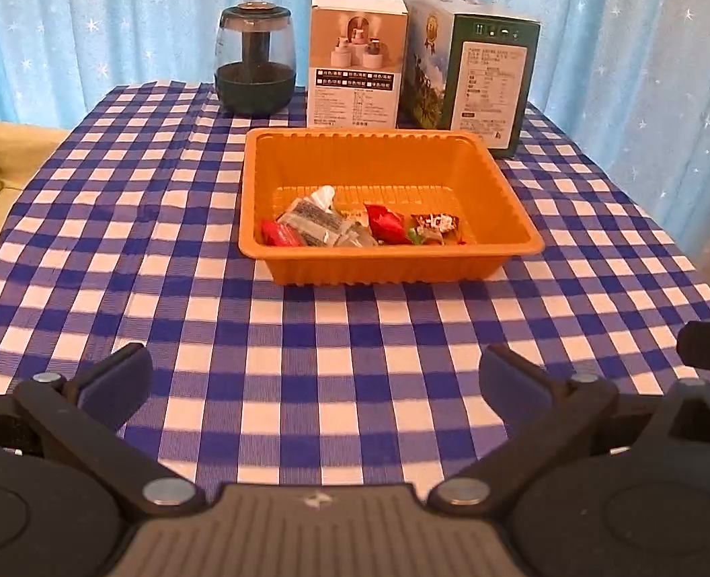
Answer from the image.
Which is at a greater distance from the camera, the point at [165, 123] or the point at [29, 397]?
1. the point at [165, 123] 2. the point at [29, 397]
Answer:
1.
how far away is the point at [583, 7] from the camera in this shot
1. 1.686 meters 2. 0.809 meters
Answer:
2.
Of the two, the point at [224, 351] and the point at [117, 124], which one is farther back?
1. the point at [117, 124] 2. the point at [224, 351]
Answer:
1.
